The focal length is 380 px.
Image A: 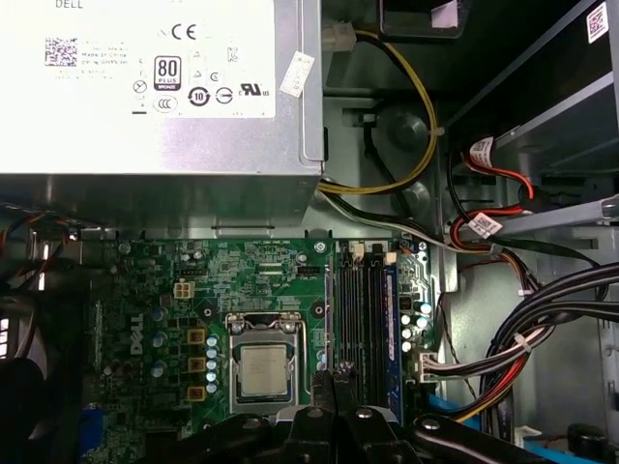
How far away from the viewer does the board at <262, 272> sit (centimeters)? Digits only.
26.2
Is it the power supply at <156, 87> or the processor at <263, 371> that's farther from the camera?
processor
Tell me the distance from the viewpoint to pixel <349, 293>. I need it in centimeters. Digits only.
26.0
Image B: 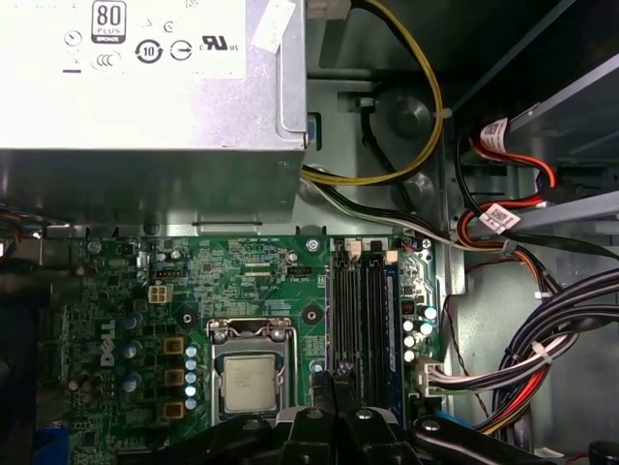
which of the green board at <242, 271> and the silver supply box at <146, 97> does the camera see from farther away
green board
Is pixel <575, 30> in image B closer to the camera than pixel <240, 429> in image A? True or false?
False.
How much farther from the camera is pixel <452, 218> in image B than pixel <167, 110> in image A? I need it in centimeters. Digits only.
12.8
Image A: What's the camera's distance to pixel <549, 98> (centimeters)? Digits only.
17.8
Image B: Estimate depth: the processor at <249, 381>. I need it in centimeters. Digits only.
22.4
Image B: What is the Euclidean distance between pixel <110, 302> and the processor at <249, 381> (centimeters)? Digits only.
9.6
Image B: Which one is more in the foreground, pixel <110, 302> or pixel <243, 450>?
pixel <243, 450>
